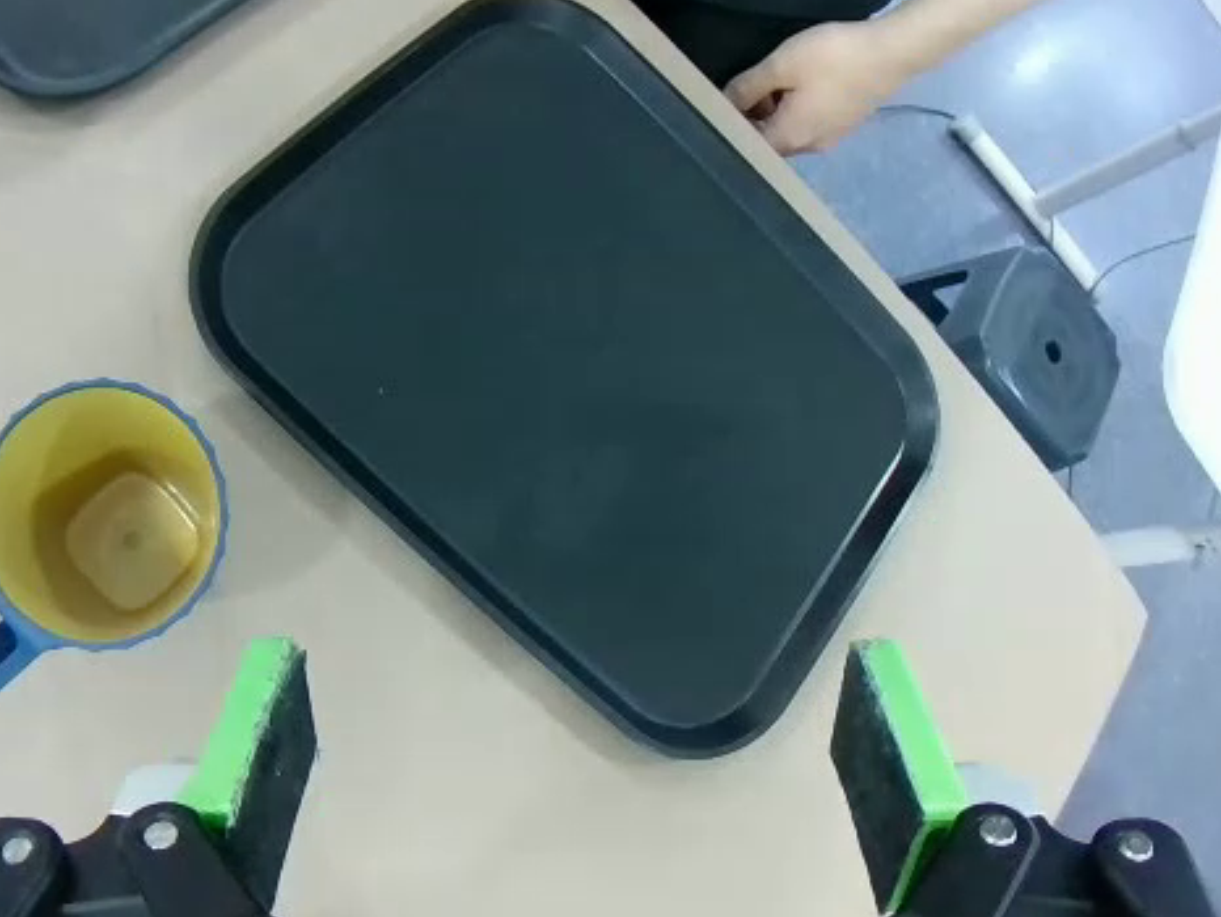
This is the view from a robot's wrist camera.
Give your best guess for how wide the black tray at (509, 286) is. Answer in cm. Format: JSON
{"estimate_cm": 34.5}
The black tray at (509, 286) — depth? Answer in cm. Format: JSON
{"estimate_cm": 43.4}
